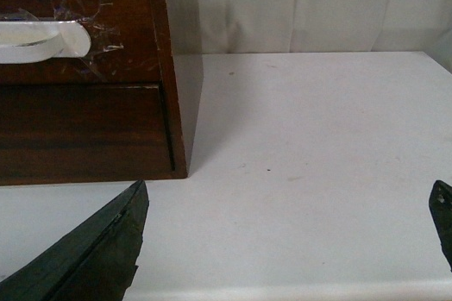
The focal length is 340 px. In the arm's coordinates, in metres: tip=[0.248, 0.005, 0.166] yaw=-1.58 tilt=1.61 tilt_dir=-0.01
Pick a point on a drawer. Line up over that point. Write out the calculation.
Drawer: at (53, 133)
Where the gripper would land: below the image
Gap right in the image ≈ -0.203 m
Gap up in the image ≈ 0.198 m
Image right, in the arm's axes = (cos(yaw), sin(yaw)) = (cos(-1.58), sin(-1.58)) = (-0.009, -1.000)
Image up, in the arm's axes = (-sin(yaw), cos(yaw)) = (1.000, -0.009)
Move = gap right × image right + gap up × image up = -0.203 × (-0.009, -1.000) + 0.198 × (1.000, -0.009) = (0.200, 0.201) m
New position = tip + move = (0.248, 0.005) + (0.200, 0.201) = (0.448, 0.206) m
Length of the move = √(0.200² + 0.201²) = 0.284 m
Lined up before the move (within 0.02 m)? 0.284 ≥ 0.02, so no
